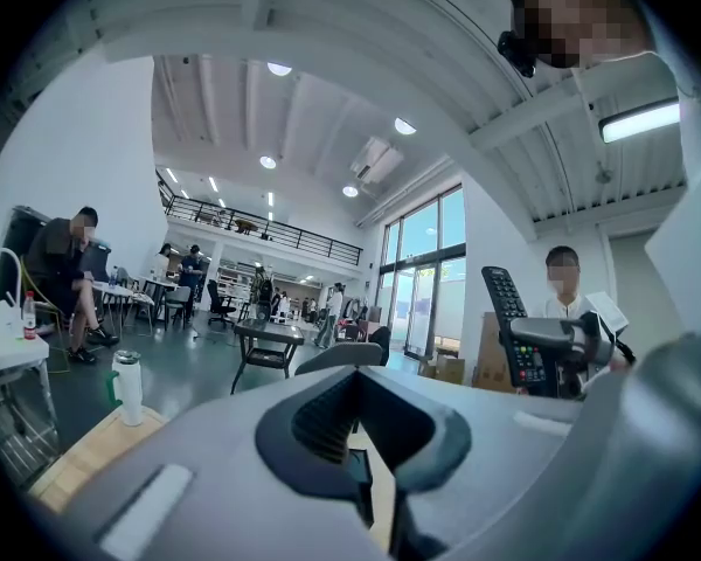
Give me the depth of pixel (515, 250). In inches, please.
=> Estimated at 83.6 inches.
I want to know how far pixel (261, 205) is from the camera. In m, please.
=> Close to 5.821 metres.
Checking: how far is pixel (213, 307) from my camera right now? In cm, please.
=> Roughly 354.2 centimetres.
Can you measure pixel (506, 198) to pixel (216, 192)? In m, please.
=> I get 8.219 metres.
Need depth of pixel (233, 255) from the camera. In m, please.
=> Close to 5.411 metres.
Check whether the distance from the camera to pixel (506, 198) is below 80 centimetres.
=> no
